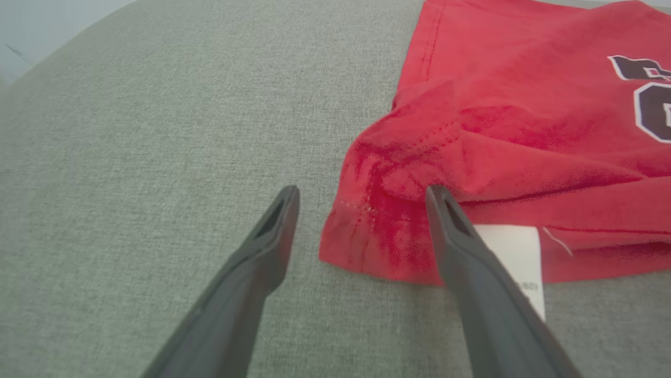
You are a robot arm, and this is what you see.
Can you tell if the spot at column 74, row 118 is more than 100 millimeters away from the camera? Write 1 for yes and 0 for no.
1
Can you tell if the spot at column 162, row 233 is more than 200 millimeters away from the camera? Write 1 for yes and 0 for no.
0
Can you tell if the spot at column 420, row 69 is more than 310 millimeters away from the camera? Write 1 for yes and 0 for no.
0
Can you tell if the spot at column 207, row 94 is more than 90 millimeters away from the camera? Write 1 for yes and 0 for no.
1
Can you tell if the spot at column 134, row 259 is more than 240 millimeters away from the camera? Write 1 for yes and 0 for no.
0
Can you tell if the spot at column 633, row 124 is more than 90 millimeters away from the camera? Write 1 for yes and 0 for no.
1
